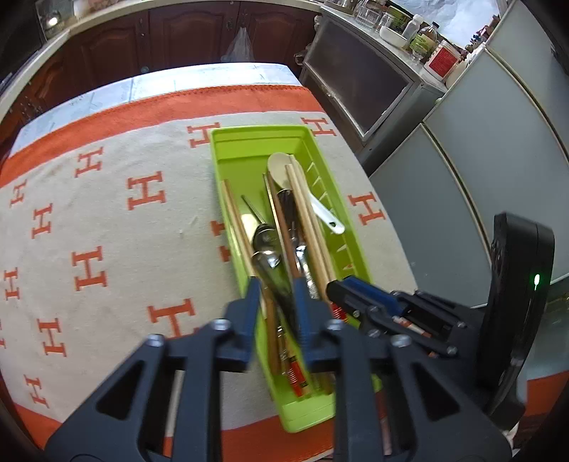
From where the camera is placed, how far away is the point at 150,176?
0.731 ft

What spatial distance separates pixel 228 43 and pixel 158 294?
1000 millimetres

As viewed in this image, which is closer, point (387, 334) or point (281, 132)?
point (387, 334)

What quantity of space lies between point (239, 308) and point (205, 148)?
0.725ft

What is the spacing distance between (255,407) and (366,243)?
0.23m

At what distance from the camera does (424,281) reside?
57.8 cm

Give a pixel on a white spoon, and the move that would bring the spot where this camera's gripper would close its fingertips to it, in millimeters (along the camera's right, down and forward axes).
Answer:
(281, 167), offset (3, -100, 121)

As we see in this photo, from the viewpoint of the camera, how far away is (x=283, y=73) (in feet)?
1.26

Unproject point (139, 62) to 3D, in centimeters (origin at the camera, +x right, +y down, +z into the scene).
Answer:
(-58.5, -68.0, 58.7)

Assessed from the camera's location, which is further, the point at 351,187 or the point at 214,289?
the point at 351,187

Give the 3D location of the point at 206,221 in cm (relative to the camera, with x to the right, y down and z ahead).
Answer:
(-7.5, -0.2, 21.9)

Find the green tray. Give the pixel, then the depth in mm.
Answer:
[256,133], 235 mm

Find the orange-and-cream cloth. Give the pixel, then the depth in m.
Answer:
[107,220], 0.189 m

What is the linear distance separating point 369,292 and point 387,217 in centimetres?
17.1

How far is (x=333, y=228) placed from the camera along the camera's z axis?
0.21 m

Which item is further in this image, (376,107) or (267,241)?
(376,107)

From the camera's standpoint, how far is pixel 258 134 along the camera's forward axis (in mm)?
237

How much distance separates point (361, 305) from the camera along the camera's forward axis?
13.6cm

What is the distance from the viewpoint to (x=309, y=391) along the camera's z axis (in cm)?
16.6

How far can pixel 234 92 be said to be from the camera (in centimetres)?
31.2
